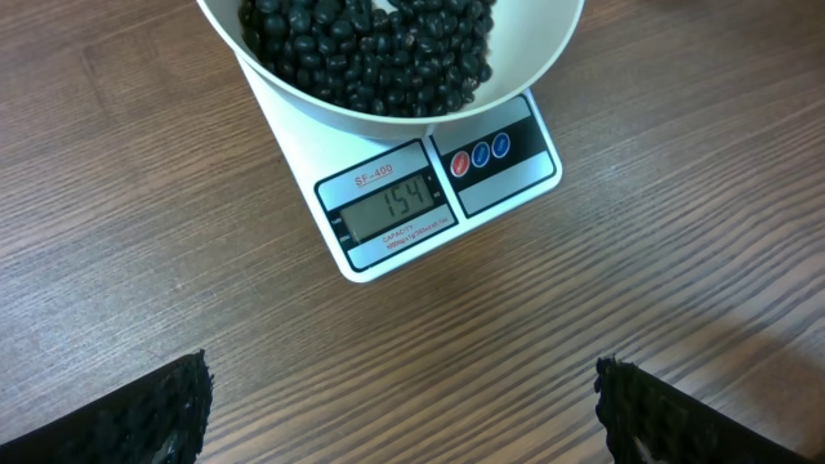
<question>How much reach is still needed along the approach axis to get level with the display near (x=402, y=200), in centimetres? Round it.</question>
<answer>15 cm</answer>
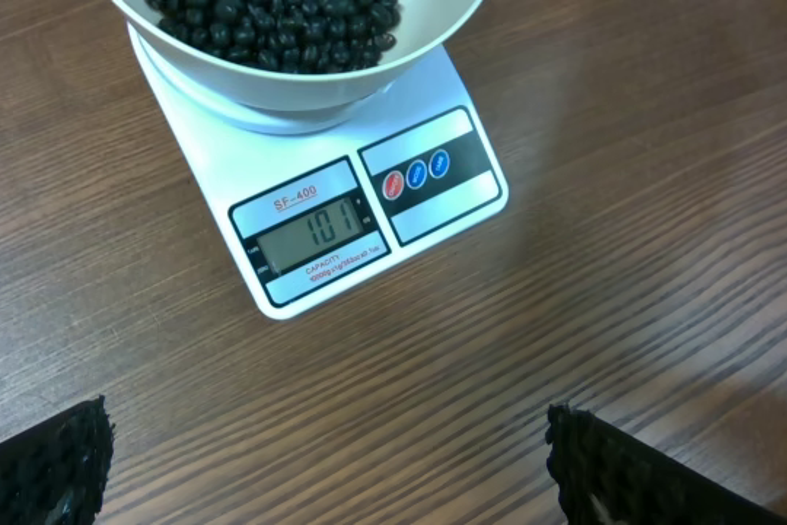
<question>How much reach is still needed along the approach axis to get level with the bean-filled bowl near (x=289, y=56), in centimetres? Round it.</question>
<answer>15 cm</answer>
